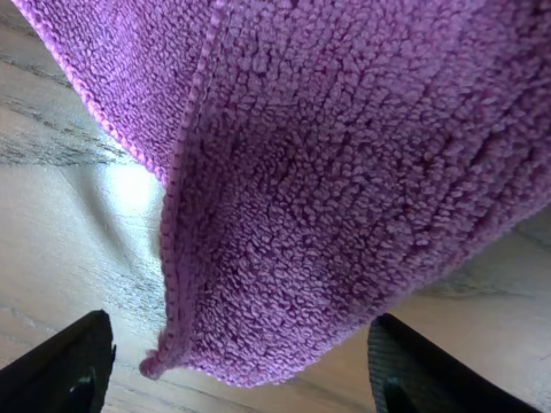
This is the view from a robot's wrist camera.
(1) As seen in the photo, which lies farther from the camera: the spot at pixel [296, 36] or the spot at pixel [340, 371]?
Solution: the spot at pixel [340, 371]
(2) Could you estimate how far the spot at pixel [91, 30] is from the camera? (Unit: inches)
Solution: 3.2 inches
(3) Compute the depth of the spot at pixel [161, 93] in camera coordinates. (Unit: inches)
Solution: 3.3 inches
(4) What is the distance between the camera and the spot at pixel [187, 303]? (Unit: inches)
Solution: 3.7 inches
(5) I need to know: is the spot at pixel [303, 18] nearer the camera than the spot at pixel [336, 367] is? Yes or no?
Solution: yes
(6) What's the straight distance from the spot at pixel [340, 371] over to the spot at pixel [296, 36]? (Unit: inches)
Solution: 4.0 inches
